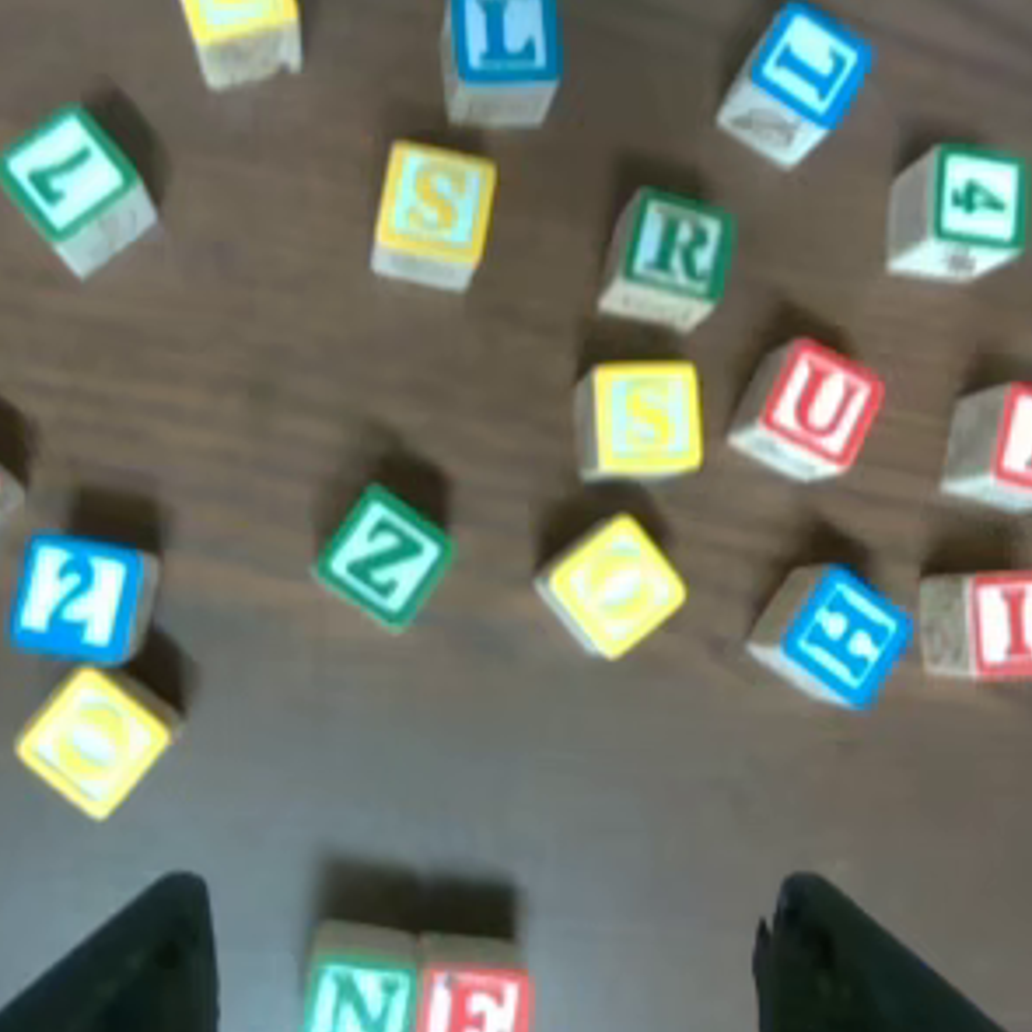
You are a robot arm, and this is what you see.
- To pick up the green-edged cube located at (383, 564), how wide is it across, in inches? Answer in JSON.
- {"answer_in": 1.2}
